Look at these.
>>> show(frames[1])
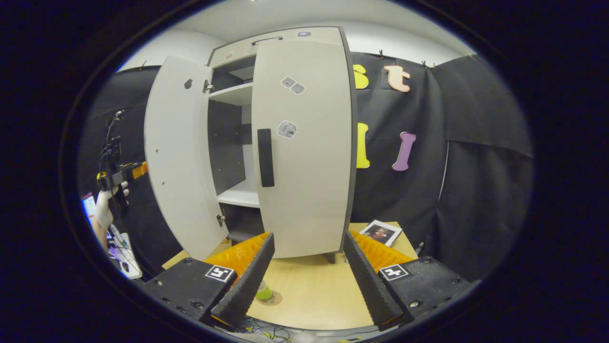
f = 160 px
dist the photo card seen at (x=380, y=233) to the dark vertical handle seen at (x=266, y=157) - 631mm.
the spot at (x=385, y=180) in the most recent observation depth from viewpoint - 886mm.
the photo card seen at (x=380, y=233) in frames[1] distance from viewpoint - 610mm.
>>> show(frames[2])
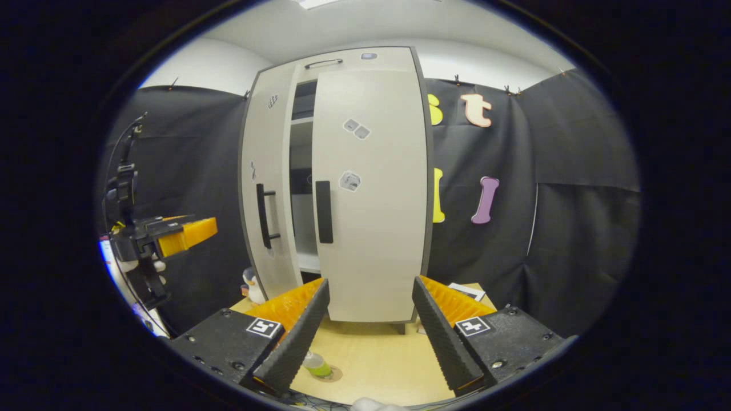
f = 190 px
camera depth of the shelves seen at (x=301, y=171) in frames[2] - 685mm.
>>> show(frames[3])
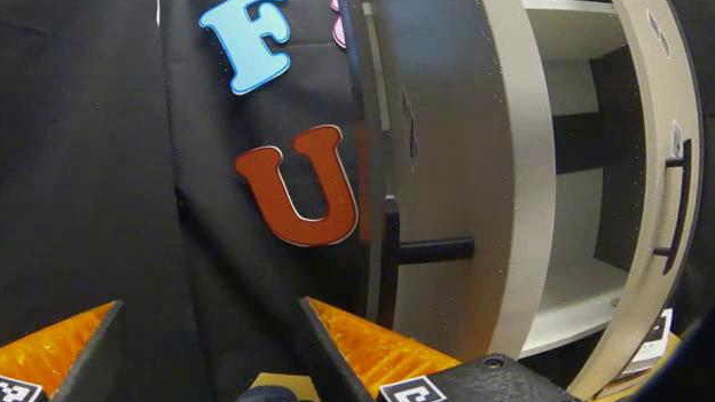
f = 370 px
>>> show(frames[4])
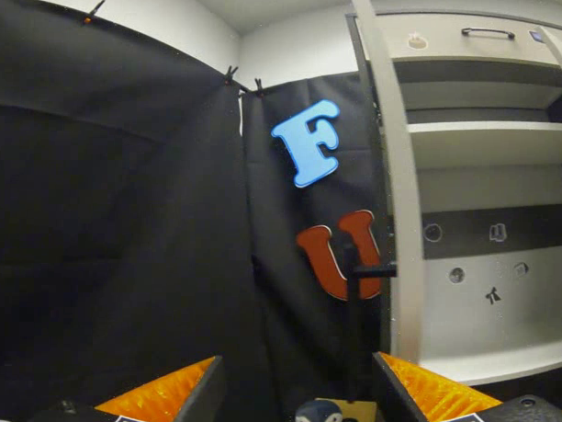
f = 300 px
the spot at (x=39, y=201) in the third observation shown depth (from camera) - 489mm.
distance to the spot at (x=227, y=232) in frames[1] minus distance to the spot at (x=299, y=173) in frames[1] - 196mm.
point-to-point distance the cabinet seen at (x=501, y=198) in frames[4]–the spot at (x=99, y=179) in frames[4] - 965mm.
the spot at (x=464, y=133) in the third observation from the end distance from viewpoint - 765mm.
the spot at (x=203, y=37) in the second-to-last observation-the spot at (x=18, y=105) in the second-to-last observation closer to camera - The spot at (x=18, y=105) in the second-to-last observation.
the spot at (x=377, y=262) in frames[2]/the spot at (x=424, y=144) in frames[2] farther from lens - The spot at (x=377, y=262) in frames[2].
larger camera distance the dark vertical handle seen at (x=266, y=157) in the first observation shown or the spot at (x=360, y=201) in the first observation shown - The spot at (x=360, y=201) in the first observation shown.
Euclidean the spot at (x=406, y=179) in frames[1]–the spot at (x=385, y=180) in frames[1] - 162mm.
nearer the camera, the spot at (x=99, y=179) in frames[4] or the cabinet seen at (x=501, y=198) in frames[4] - The cabinet seen at (x=501, y=198) in frames[4].
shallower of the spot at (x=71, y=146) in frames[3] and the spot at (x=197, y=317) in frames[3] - The spot at (x=71, y=146) in frames[3].
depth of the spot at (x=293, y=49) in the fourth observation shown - 1648mm.
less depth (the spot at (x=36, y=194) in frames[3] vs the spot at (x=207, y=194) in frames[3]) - The spot at (x=36, y=194) in frames[3].
